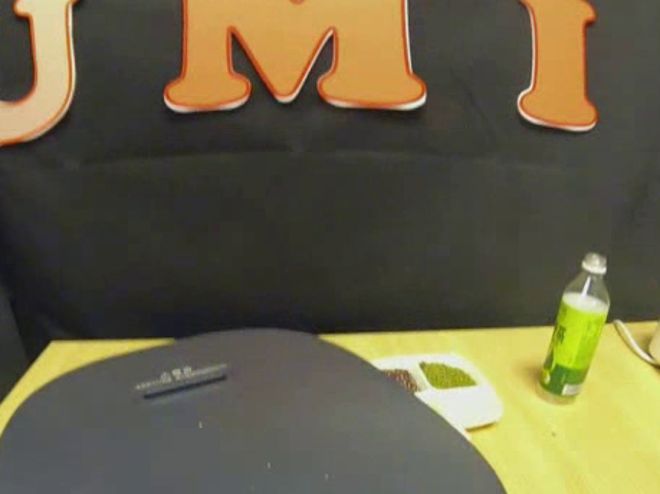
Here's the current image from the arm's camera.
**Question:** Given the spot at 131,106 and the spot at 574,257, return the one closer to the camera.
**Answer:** spot at 131,106

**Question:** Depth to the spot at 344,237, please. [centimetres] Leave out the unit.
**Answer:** 69.7

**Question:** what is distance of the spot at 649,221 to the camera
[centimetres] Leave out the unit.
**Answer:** 72.2

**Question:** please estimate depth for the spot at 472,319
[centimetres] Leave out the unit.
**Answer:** 76.5

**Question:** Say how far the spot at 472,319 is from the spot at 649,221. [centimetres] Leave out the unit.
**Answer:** 42.3

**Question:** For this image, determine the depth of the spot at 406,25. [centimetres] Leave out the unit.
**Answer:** 59.0

